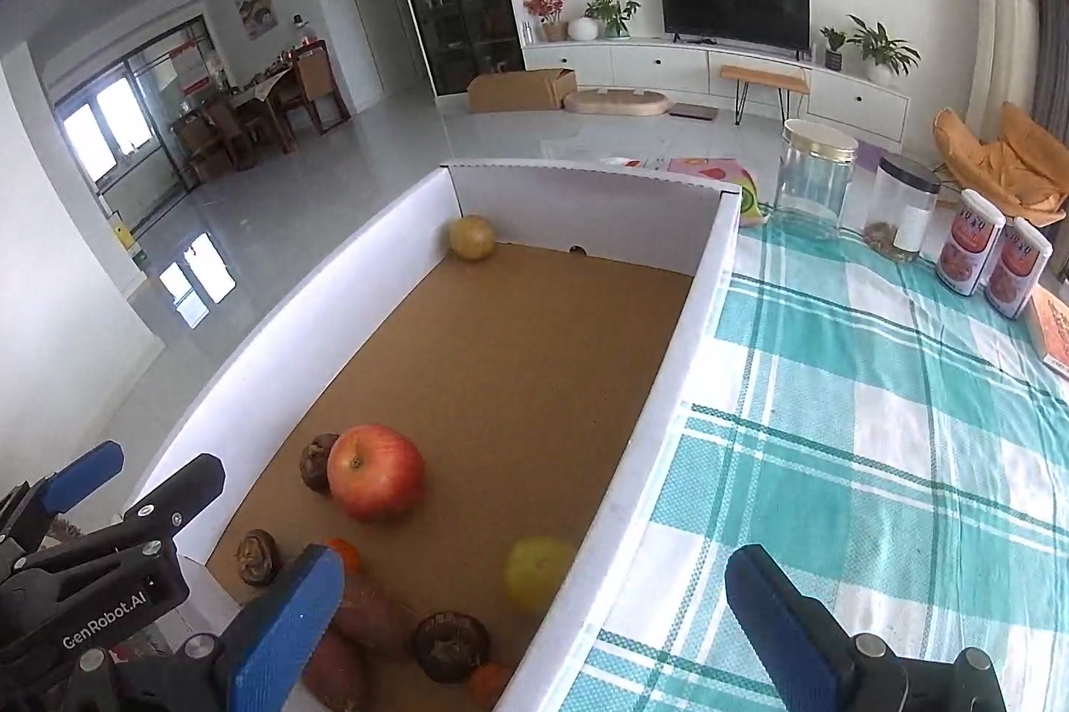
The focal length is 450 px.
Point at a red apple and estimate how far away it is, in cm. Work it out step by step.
Position in the image: (376, 467)
Edge pixels: (375, 425), (375, 519)
Span in pixels = 519 − 425 = 94 px
Actual span ≈ 6.1 cm
Depth = focal length × actual span ÷ span in pixels = 450 × 6.1 ÷ 94 = 29.2 cm
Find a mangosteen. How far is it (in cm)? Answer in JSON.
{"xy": [449, 643], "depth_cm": 22.6}
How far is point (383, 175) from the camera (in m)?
2.11
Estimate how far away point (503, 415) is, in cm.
33.5
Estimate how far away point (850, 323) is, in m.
0.34
